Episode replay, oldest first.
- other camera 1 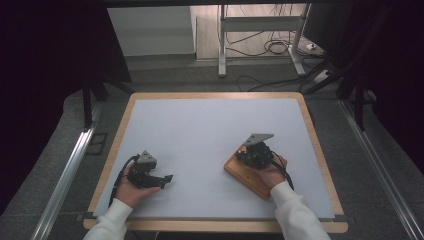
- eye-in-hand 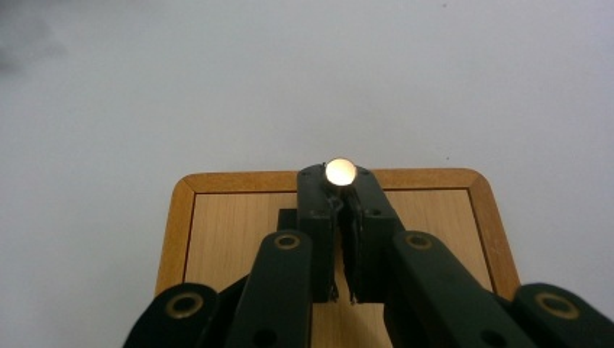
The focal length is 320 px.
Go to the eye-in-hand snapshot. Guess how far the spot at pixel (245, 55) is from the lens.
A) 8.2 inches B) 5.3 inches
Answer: A) 8.2 inches
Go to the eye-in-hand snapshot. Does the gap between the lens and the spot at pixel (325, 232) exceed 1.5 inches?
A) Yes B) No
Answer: A) Yes
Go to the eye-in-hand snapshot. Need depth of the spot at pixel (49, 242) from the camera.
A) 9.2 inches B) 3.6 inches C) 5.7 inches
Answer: C) 5.7 inches
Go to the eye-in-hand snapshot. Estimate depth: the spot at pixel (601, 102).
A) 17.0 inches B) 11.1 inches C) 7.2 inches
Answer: C) 7.2 inches
